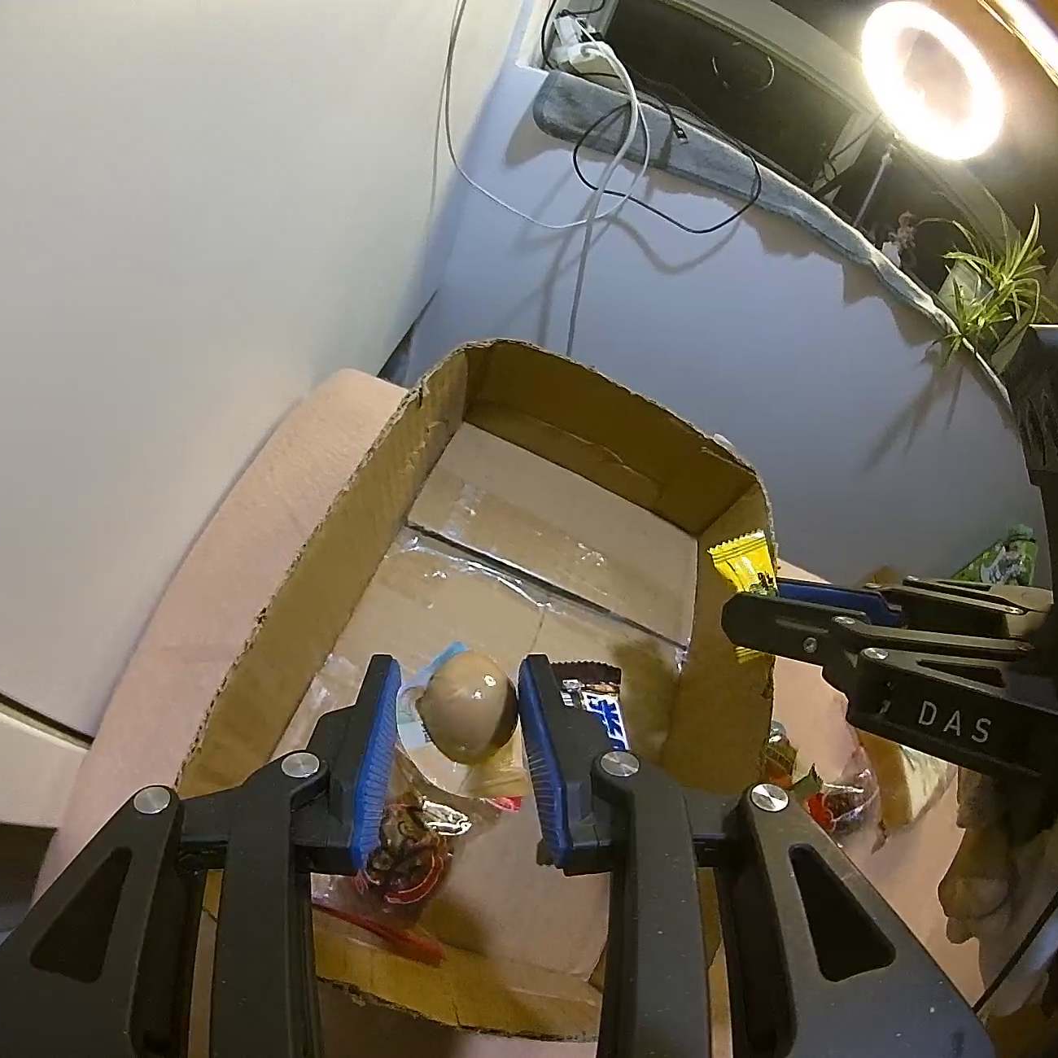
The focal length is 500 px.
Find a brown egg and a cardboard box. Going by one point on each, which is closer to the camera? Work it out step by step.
Brown egg: pixel (466, 706), depth: about 10.9 cm
Cardboard box: pixel (530, 504), depth: about 25.3 cm
Comparison: 10.9 < 25.3
Closer to the camera: brown egg
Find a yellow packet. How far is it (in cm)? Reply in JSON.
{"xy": [742, 560], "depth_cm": 16.3}
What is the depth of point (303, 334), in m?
0.266
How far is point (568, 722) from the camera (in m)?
0.092
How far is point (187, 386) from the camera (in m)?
0.173
